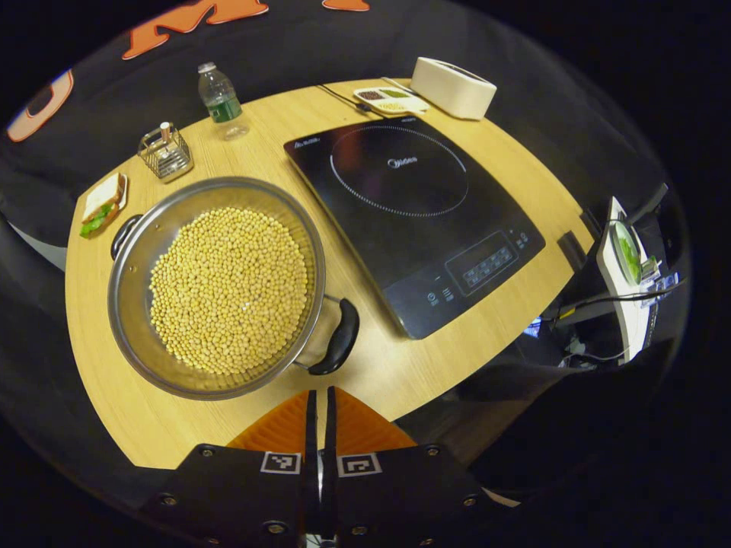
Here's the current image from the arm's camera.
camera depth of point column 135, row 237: 18.9 cm
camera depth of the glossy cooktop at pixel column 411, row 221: 25.6 cm
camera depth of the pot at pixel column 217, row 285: 23.8 cm
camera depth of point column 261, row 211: 25.6 cm
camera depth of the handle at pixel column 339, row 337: 20.1 cm
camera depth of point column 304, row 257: 25.2 cm
